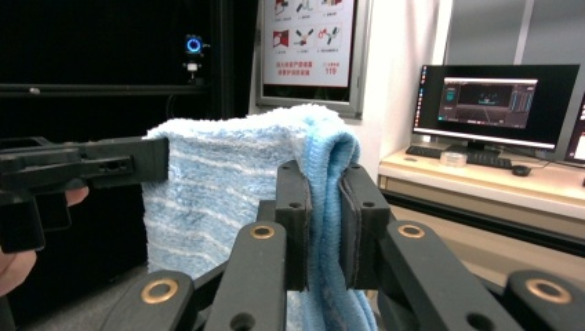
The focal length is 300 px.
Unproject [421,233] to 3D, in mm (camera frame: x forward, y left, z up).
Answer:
(69, -30, -16)

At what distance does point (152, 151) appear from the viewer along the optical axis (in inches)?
6.47

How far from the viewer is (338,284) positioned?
0.092m

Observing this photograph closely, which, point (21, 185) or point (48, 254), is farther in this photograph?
point (48, 254)

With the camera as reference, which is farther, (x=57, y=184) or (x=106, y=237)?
(x=106, y=237)

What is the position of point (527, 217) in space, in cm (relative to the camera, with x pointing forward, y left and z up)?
(102.5, -81.3, -18.0)

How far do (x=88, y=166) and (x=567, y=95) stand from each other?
5.385 ft

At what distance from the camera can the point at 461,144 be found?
1627mm

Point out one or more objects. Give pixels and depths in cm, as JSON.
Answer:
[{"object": "towel", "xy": [228, 200], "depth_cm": 15.3}, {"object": "wall poster", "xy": [308, 42], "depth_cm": 139.4}]

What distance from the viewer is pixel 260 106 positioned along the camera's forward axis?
65.08 inches

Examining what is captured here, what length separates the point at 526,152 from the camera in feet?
4.677

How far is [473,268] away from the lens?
120.4cm

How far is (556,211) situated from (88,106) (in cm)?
166.8

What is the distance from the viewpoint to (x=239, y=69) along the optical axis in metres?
1.405

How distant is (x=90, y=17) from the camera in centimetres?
105.2

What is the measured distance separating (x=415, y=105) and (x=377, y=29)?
20.81 inches

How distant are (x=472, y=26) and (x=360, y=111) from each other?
83.9 cm
